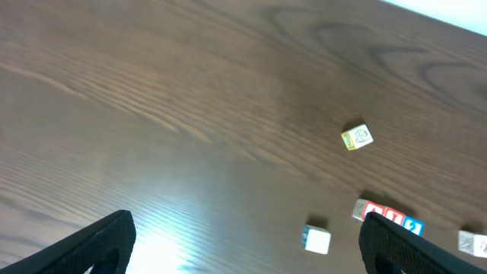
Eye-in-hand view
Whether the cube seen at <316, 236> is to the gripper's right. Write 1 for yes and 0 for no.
1
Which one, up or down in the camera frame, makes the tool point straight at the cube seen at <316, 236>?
down
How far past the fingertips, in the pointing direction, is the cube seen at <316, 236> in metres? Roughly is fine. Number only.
0.19
